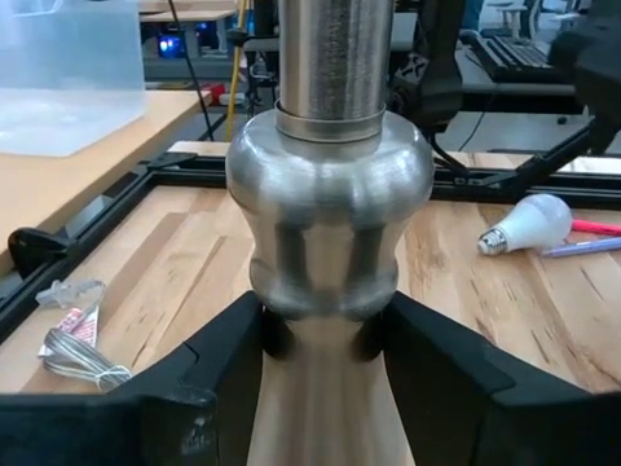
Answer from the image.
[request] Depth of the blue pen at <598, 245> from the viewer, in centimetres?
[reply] ~48.1 cm
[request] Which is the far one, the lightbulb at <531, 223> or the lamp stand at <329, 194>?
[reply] the lightbulb
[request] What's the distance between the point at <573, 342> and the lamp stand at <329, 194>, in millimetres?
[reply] ~388 mm
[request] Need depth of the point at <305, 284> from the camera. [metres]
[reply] ~0.084 m
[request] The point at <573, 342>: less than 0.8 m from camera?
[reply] yes
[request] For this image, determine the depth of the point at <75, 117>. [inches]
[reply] ~27.7 in
